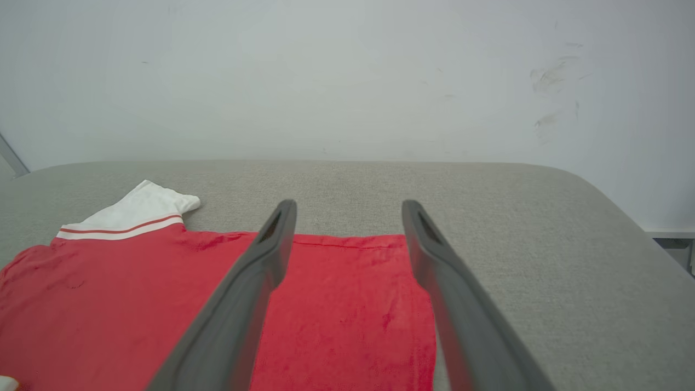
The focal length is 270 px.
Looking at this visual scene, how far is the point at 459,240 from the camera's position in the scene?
0.965 feet

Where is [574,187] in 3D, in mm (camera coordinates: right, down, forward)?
(334, -13, 388)

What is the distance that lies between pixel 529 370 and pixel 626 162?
78.2cm

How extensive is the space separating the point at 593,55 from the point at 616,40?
0.136ft

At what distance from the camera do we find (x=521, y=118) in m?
0.545

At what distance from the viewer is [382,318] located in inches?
8.82

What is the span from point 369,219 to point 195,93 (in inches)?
20.27

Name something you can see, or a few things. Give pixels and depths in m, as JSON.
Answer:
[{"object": "red cloth", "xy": [342, 321], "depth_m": 0.223}]

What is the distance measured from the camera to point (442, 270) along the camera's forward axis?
0.077 meters

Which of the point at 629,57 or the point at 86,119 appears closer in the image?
the point at 629,57

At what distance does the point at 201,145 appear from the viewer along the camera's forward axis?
2.149 ft

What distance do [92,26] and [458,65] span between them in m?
0.754

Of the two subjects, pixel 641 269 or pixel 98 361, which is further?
pixel 641 269

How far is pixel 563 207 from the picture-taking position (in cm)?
34.1

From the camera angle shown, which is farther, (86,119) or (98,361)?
(86,119)

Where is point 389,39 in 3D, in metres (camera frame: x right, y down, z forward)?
(0.077, -0.290, 0.493)

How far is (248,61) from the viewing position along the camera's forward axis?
21.18 inches

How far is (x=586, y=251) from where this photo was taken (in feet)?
0.919
